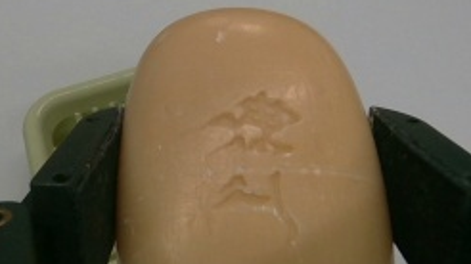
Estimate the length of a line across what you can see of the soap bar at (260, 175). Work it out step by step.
True span ≈ 5.3 cm
Edges: (119, 175), (380, 175)
Span in pixels = 380 - 119 = 261 px
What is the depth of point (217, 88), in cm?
8.5
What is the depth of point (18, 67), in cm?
25.0
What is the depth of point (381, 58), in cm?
26.4
